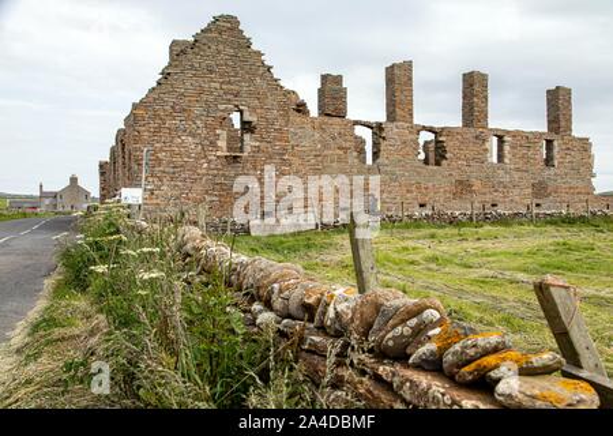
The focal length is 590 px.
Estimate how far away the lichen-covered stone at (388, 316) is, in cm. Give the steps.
Opposite edges: (412, 298), (369, 344)
True span ~ 36.0 cm
Span in the image = sqrt((412 - 369)**2 + (344 - 298)**2) = 63 px
Distance = focal length * true span / span in the image = 590 * 36.0 / 63 = 337.1 cm
